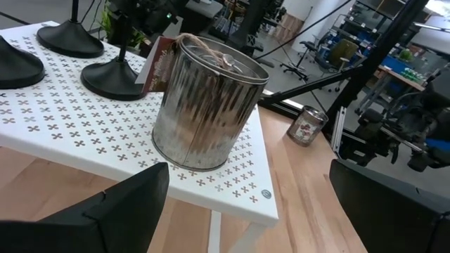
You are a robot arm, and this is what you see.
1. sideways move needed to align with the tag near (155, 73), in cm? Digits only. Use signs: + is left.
6.9
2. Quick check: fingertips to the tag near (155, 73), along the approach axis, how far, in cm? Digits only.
9.5
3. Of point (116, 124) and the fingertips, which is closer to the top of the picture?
point (116, 124)
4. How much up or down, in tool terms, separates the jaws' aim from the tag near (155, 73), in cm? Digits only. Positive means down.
-3.5
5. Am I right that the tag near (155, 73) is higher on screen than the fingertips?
yes
